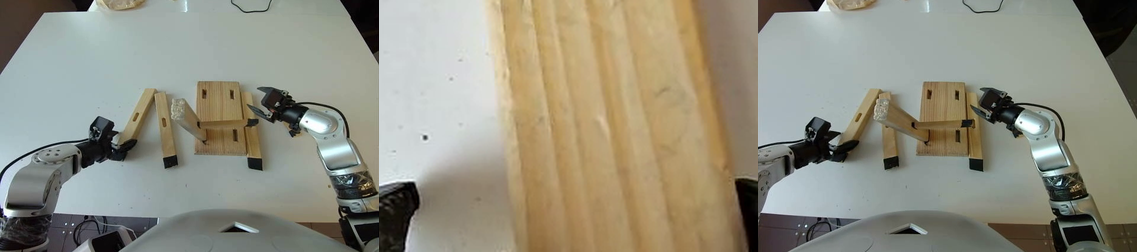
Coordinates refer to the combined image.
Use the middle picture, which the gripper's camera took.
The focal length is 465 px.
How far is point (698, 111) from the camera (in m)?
0.091
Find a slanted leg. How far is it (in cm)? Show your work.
Position in the image: (613, 152)
Edge pixels: (506, 145), (719, 119)
Span in pixels = √((719 − 506)² + (145 − 119)²) = 215 px
Actual span ≈ 4.2 cm
Depth = focal length × actual span ÷ span in pixels = 465 × 4.2 ÷ 215 = 9.1 cm
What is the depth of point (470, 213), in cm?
10.3
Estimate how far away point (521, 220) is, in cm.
8.9
